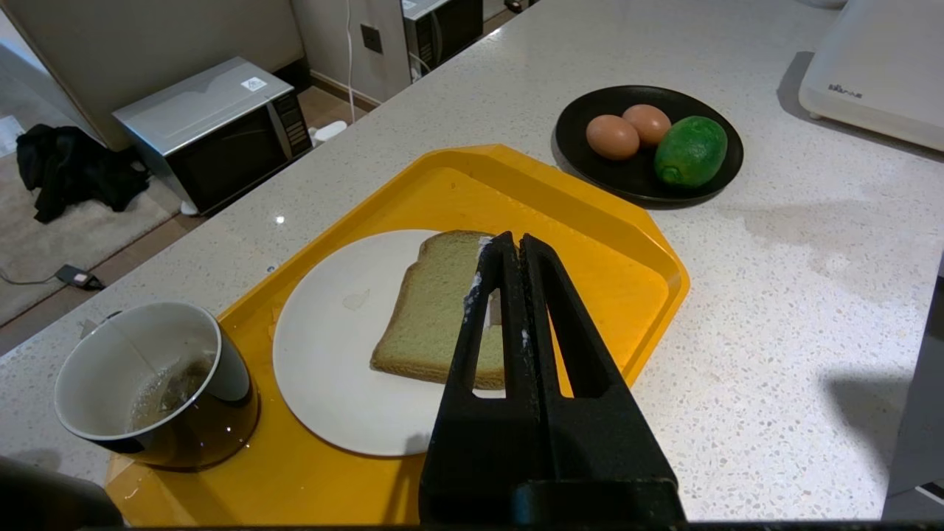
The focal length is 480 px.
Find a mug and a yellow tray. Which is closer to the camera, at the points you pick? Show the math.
Mug: pixel (155, 383), depth ≈ 32.9 cm
Yellow tray: pixel (613, 243), depth ≈ 45.8 cm
Comparison: 32.9 < 45.8
Closer to the camera: mug
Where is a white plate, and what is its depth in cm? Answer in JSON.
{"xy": [332, 346], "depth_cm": 38.5}
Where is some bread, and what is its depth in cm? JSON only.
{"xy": [435, 310], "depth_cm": 38.6}
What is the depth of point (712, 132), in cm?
46.5
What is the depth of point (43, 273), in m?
1.523
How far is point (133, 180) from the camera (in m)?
1.713
